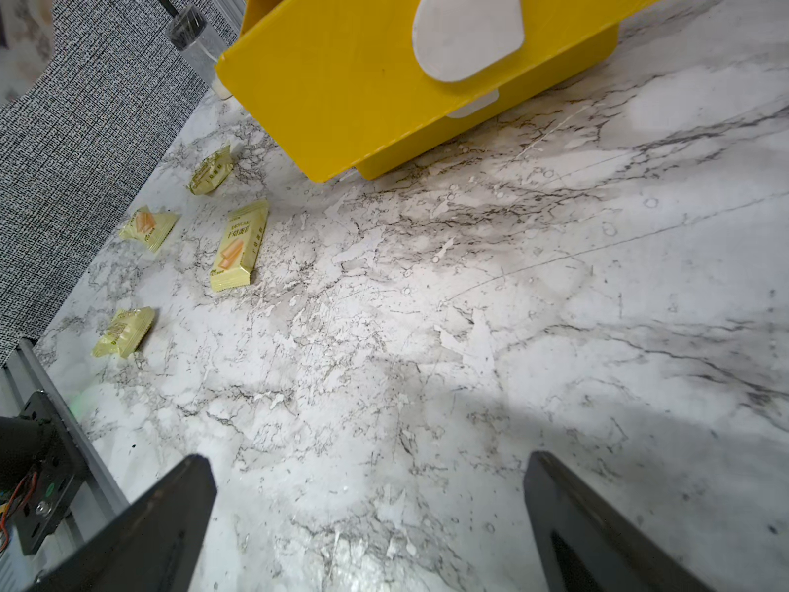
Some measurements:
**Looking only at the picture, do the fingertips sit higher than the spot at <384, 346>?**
no

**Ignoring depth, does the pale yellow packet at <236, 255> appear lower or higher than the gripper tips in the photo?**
higher

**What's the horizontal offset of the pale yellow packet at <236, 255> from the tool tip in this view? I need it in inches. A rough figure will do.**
left 5

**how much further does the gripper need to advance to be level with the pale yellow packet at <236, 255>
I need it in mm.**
235

